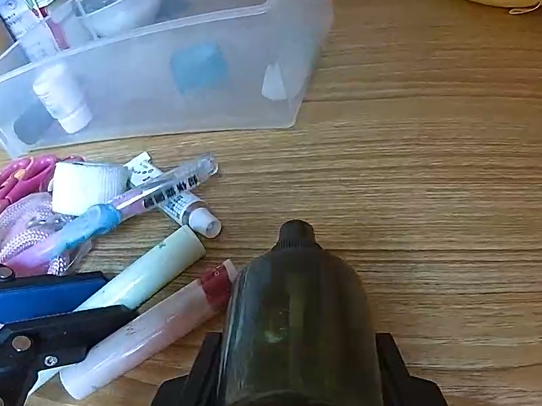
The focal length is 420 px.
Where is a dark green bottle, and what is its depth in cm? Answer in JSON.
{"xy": [301, 378], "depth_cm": 7.7}
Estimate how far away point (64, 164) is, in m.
0.180
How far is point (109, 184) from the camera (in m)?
0.184
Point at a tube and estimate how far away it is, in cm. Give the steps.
Location: (200, 299)
Opposite edges: (141, 314), (163, 349)
Size in the image = sqrt((163 - 141)^2 + (349 - 314)^2) = 41 px
Physical size ≈ 1.5 cm
Depth = focal length * physical size / size in the image = 420 * 1.5 / 41 = 15.4 cm
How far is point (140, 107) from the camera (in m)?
0.226
